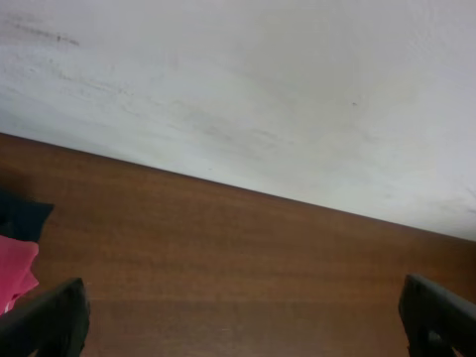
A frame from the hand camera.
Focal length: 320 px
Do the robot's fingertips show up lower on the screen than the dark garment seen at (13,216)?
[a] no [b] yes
b
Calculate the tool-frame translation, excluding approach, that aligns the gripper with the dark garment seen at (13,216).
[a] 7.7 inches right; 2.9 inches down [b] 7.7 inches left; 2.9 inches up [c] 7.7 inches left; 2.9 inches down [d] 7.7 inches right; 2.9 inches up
c
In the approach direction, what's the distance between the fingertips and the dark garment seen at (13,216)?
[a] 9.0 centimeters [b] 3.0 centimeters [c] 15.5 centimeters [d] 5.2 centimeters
c
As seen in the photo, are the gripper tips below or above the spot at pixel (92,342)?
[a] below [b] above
b
